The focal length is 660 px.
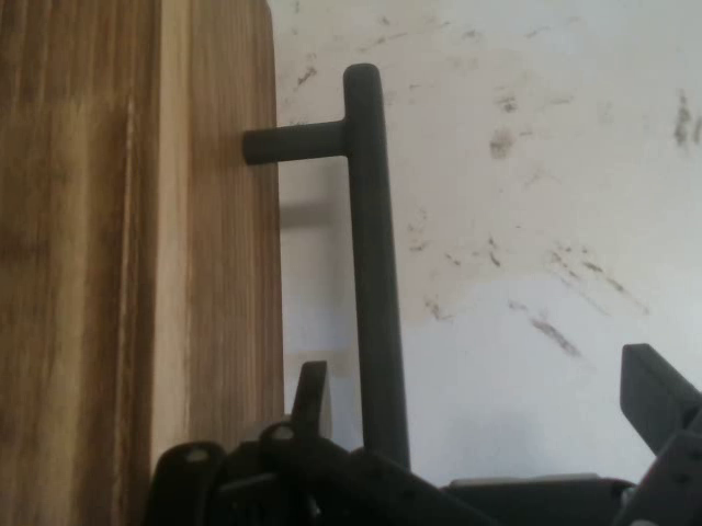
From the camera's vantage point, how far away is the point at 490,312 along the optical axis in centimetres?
29.2

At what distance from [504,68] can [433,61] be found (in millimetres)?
34

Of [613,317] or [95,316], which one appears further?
[613,317]

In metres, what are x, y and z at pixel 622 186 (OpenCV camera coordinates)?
(0.120, -0.034, 0.297)

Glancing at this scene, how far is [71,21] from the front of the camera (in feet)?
0.650

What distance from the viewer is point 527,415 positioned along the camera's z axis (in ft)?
0.912

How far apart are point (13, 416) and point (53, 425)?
0.011m

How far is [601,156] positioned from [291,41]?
0.542ft

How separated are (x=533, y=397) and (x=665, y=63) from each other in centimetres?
16.6

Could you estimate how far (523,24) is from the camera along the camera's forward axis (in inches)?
12.84

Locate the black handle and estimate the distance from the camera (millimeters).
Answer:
(374,274), 237 millimeters

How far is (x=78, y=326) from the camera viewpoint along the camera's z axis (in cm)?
17.3

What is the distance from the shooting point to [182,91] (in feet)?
0.666

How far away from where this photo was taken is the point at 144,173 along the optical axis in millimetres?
186

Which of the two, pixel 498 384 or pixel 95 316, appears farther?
pixel 498 384

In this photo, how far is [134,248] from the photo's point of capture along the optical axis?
0.588 feet

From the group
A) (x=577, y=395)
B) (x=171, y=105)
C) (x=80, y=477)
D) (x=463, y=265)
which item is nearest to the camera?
(x=80, y=477)

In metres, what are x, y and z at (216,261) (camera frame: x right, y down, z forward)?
(-0.044, 0.000, 0.215)
